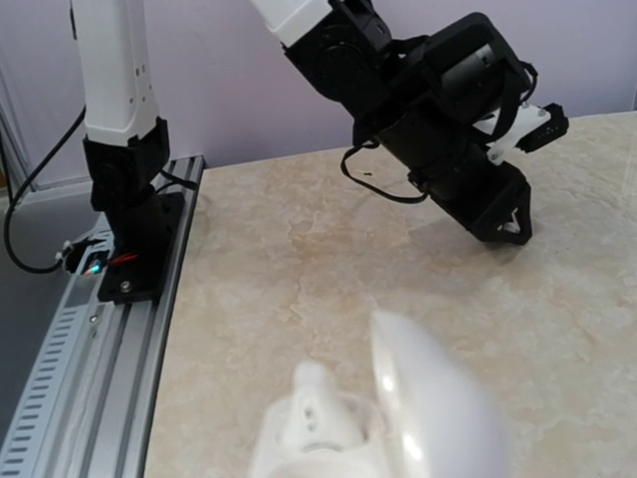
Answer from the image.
**Estimate depth: the spot at pixel (211, 351). A rough figure will do.**
about 43 cm

**Estimate depth: the spot at pixel (593, 30). A rough figure will do.**
about 69 cm

**Estimate depth: the spot at pixel (196, 355). A rough figure will do.**
about 43 cm

**Estimate depth: the spot at pixel (594, 391). A rough figure will do.**
about 34 cm

**Estimate depth: the spot at pixel (48, 71). A rough figure will do.**
about 67 cm

**Estimate depth: the spot at pixel (297, 29). A rough figure will do.**
about 35 cm

**The spot at pixel (612, 449) — depth? A rough figure will do.**
about 30 cm

**Quick check: how far is the spot at pixel (48, 71) from the spot at pixel (196, 355)? A rough figure will do.**
about 50 cm

